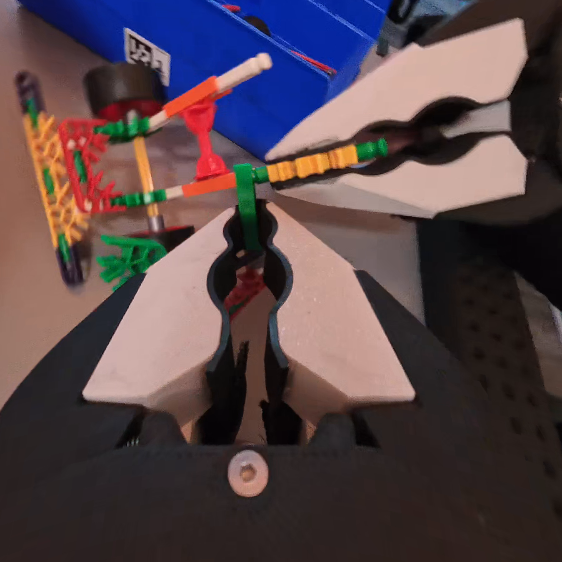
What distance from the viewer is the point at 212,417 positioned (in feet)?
0.651

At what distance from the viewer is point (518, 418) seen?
0.882 feet

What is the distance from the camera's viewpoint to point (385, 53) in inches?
17.69

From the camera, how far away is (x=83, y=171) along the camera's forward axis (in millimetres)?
152

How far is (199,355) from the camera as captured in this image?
0.072 meters

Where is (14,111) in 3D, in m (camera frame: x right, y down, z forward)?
(-0.193, -0.123, 0.210)

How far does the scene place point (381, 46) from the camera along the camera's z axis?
45.3cm

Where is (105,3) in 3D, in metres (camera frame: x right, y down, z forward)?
(-0.129, -0.203, 0.208)

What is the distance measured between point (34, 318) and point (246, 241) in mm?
137

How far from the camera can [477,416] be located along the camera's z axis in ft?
0.222

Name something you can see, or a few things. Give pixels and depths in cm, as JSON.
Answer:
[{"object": "yellow rod", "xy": [314, 164], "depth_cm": 11.4}, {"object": "toy model", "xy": [127, 171], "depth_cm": 23.1}, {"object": "green connector", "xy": [245, 208], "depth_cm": 12.4}]

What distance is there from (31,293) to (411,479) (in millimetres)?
207

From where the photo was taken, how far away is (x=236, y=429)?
0.669 ft

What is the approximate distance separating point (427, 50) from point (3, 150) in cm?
25.3
